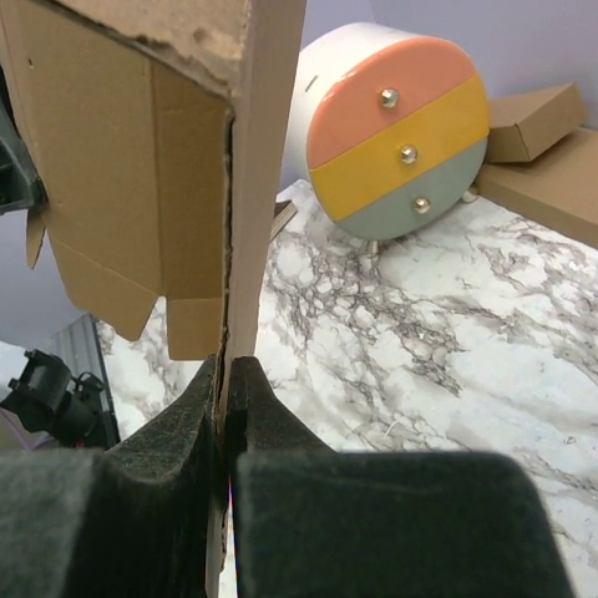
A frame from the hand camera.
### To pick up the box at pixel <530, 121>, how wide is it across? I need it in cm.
11.6 cm wide.

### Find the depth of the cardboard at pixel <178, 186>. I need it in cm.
I'd estimate 22.4 cm.

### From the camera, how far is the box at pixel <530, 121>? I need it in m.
It's roughly 0.577 m from the lens.

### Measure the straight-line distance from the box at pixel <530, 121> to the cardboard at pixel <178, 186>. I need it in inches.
Somewhere around 20.9 in.

